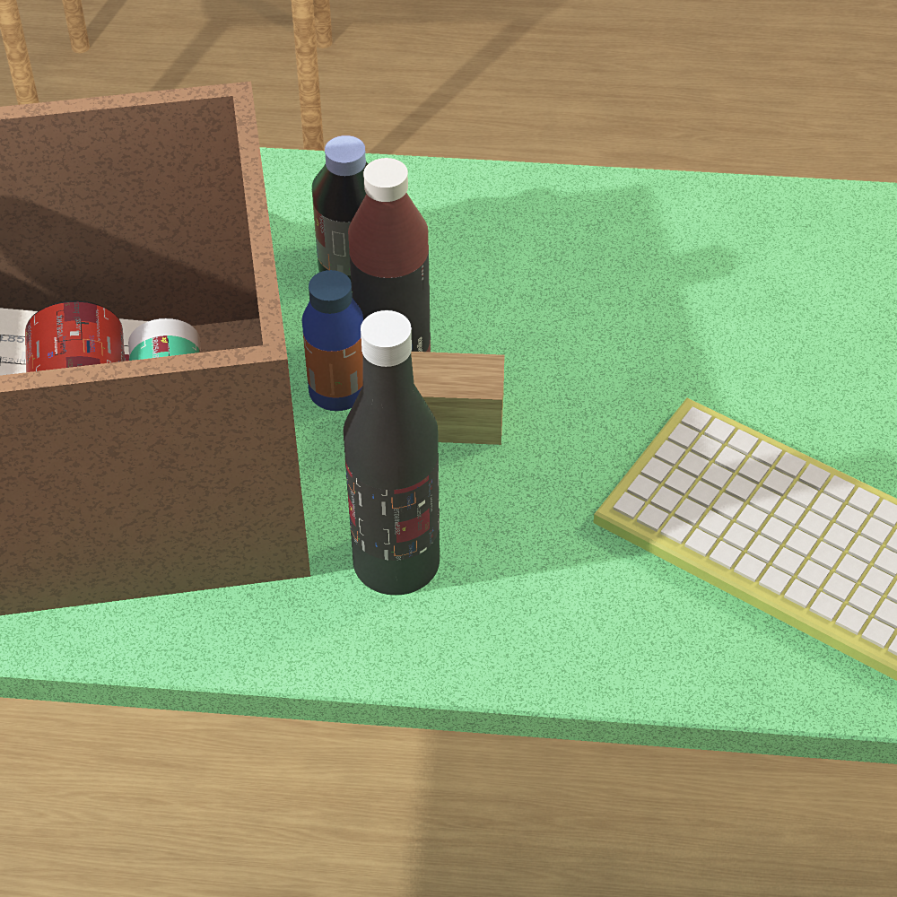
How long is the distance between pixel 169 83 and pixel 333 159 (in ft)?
5.139

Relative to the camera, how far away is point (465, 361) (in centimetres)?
133.3

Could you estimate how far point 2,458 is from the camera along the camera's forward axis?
3.718 ft

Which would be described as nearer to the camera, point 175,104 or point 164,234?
point 175,104

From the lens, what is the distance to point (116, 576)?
4.067 ft

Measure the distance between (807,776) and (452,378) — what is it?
3.120ft

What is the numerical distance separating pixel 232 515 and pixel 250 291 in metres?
0.252

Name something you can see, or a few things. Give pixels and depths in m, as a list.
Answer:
- bottle (333,342): 1.312 m

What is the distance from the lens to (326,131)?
9.131ft

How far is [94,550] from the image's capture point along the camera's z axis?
1.215m

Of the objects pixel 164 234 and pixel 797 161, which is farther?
pixel 797 161

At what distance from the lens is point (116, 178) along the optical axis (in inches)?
51.13

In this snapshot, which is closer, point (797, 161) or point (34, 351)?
point (34, 351)

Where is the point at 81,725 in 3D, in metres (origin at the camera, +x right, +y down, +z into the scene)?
(-0.420, 0.316, 2.126)

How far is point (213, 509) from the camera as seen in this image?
1.201 m

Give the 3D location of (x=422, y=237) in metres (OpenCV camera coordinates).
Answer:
(-0.018, -0.148, 1.300)

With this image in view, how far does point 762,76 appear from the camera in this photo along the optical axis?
2.859 m

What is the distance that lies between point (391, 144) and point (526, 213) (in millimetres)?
1295
